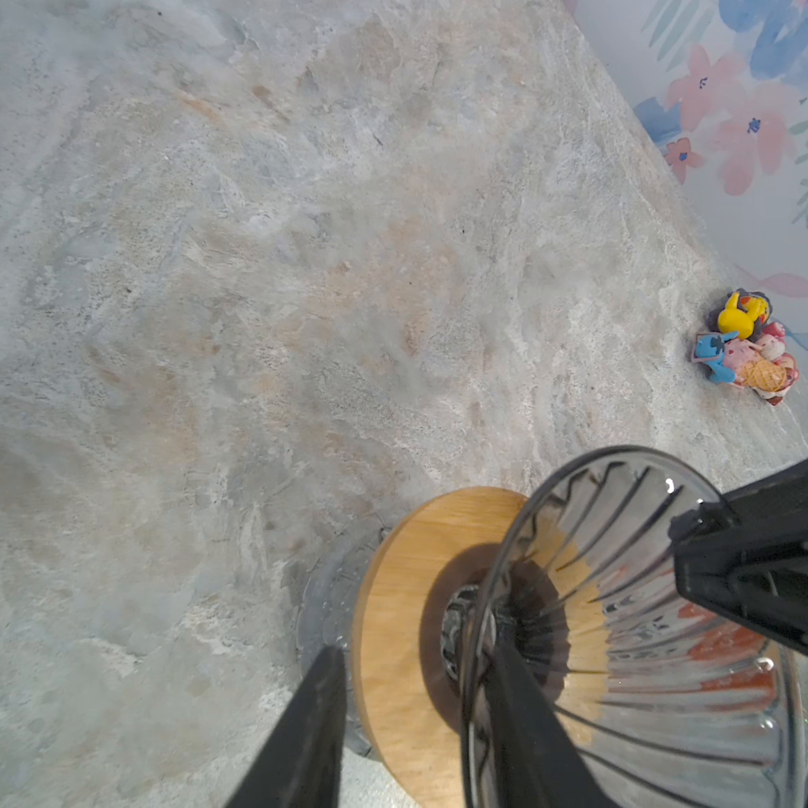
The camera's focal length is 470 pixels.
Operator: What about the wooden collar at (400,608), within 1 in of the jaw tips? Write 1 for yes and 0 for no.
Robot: 0
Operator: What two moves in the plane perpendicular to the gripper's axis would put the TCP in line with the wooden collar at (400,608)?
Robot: left 0.2 in, down 1.5 in
